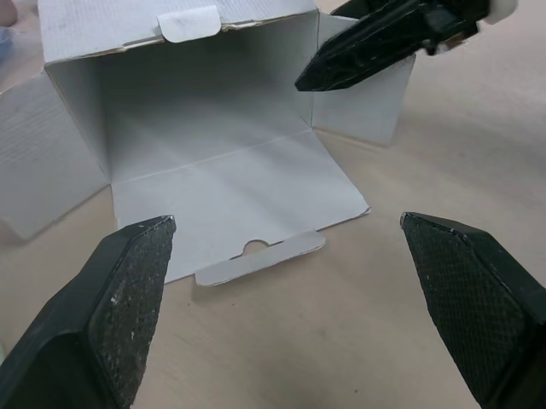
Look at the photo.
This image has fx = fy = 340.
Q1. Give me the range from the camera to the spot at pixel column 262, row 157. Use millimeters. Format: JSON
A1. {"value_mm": 247}

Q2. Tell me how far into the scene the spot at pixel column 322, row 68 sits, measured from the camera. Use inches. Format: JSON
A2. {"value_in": 7.5}

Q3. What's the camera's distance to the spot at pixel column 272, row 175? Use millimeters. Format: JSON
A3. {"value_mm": 233}

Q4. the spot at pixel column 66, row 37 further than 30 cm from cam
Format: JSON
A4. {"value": false}

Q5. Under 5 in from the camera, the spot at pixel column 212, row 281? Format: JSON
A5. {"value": false}

